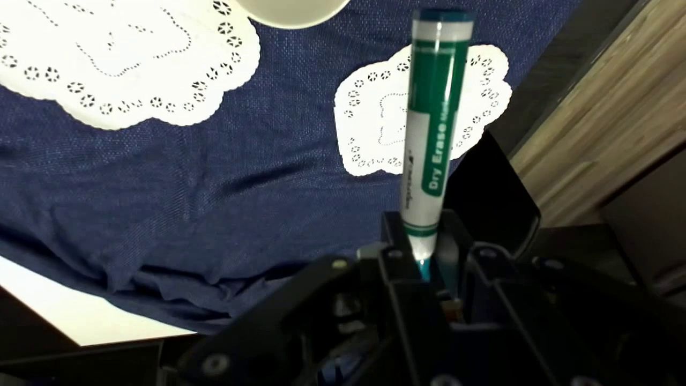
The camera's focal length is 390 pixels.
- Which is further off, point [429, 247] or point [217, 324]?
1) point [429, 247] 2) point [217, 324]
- 2
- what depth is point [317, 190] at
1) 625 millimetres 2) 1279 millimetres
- 1
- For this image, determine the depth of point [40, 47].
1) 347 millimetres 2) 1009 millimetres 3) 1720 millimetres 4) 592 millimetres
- 1
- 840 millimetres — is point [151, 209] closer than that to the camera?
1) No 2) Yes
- 2
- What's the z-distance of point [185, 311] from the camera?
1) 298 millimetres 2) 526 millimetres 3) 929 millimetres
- 3
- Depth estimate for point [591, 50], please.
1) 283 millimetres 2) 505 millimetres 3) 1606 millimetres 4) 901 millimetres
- 3
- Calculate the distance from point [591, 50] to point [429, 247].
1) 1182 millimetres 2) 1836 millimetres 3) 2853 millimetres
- 2
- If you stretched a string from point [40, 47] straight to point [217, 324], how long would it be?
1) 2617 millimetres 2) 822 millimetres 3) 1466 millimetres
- 2
